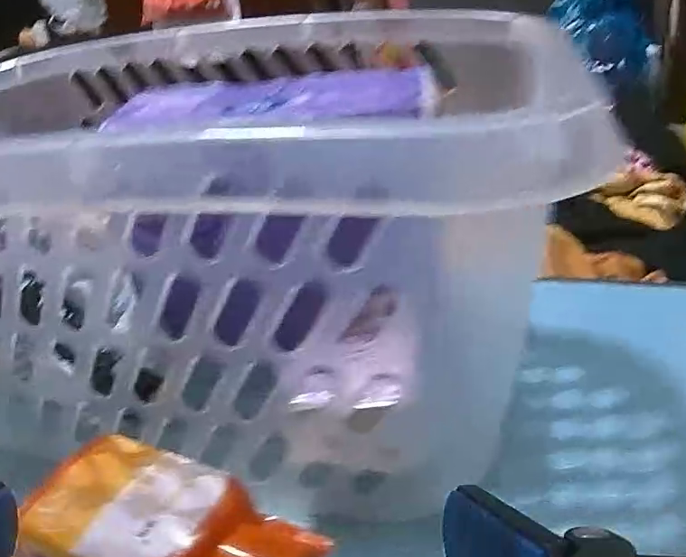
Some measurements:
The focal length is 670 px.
Could you estimate how far the spot at pixel (623, 524) is from the camera? Give it in cm. -> 19.2
Tell me the distance from the camera to the spot at pixel (282, 221). Give it in cm. -> 15.0
Which is more close to camera, the spot at pixel (115, 67) or the spot at pixel (530, 349)? -> spot at pixel (530, 349)
Is the separation between the spot at pixel (147, 270) and the camera under 30 centimetres? -> yes
Find the depth of the spot at pixel (233, 398). Give it in cm. -> 18.8
Where along the depth axis is the spot at pixel (47, 310), counting from the camera? Give it in cm. -> 18.7
